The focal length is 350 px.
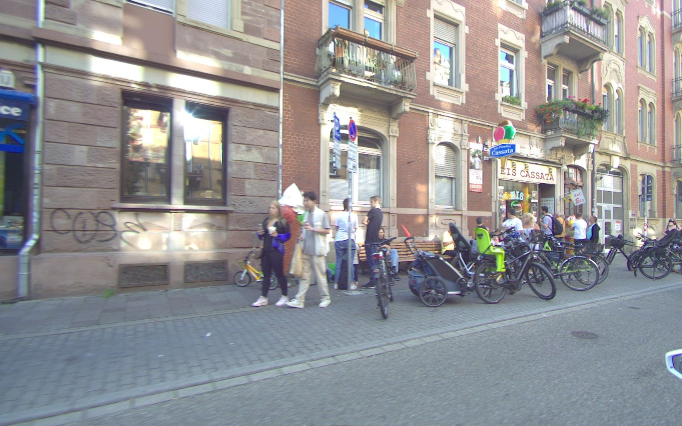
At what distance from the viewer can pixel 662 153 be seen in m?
18.8

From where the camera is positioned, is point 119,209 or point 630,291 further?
point 630,291

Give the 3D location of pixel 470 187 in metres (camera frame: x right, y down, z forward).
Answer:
(4.05, -0.87, 11.13)

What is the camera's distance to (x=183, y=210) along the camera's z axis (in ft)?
22.3

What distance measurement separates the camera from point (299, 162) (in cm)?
811

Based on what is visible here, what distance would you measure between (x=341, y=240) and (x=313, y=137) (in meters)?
2.69

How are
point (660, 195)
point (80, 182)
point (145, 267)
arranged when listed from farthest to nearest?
1. point (660, 195)
2. point (145, 267)
3. point (80, 182)

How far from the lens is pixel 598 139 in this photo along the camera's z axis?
15.4 m

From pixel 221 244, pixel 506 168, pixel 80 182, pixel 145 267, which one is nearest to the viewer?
pixel 80 182

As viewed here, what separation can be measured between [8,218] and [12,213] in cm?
15

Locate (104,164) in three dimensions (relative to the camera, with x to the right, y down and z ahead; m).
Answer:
(-4.17, -0.85, 6.11)

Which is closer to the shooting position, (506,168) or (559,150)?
(506,168)

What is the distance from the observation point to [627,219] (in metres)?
16.8

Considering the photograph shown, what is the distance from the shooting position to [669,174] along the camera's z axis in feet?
62.1

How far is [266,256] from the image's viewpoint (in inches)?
223

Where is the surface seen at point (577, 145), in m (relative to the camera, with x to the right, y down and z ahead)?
(9.39, -2.70, 14.02)

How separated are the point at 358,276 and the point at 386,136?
3746 millimetres

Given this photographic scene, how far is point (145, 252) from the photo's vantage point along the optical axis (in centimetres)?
633

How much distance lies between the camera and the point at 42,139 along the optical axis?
223 inches

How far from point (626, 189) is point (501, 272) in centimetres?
1526

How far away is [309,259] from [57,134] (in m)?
4.63

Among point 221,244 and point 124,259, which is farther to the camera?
point 221,244

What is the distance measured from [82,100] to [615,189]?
20703mm
